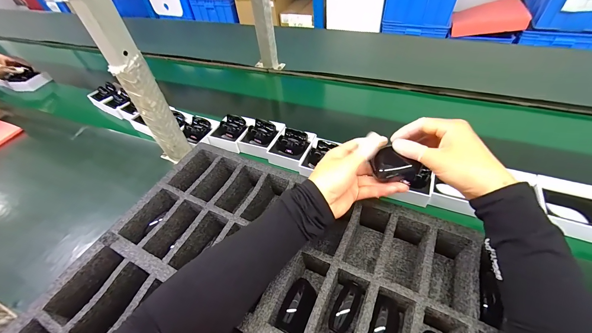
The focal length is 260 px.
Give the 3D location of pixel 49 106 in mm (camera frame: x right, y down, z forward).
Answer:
(-990, -240, 1026)

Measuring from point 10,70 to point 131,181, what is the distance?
2.655 ft

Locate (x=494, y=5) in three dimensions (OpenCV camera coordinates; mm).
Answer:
(1428, -1159, 1836)

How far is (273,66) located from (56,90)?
0.901 m

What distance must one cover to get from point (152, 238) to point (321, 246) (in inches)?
9.88

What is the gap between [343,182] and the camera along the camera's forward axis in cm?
28.6

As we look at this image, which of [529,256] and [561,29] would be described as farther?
[561,29]

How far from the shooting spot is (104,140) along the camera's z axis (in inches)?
26.64

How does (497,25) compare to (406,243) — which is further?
(497,25)

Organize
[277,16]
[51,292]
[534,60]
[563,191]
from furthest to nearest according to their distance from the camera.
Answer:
[277,16], [534,60], [563,191], [51,292]

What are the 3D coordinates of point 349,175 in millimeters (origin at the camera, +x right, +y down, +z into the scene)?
(61, 11, 290)

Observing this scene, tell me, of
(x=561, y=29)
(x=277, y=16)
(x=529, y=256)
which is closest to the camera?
(x=529, y=256)

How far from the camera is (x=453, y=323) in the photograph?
0.900ft

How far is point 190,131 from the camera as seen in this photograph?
617 mm

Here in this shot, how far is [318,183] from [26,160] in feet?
3.170

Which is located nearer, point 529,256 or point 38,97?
point 529,256

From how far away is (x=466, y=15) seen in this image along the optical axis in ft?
6.434

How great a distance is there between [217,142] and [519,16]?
2.152m

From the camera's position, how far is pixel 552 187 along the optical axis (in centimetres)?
42.4

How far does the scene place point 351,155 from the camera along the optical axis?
30.4 centimetres

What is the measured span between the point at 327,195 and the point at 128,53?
1.280ft

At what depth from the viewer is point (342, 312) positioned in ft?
0.975

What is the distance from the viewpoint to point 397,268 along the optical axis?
0.363 m
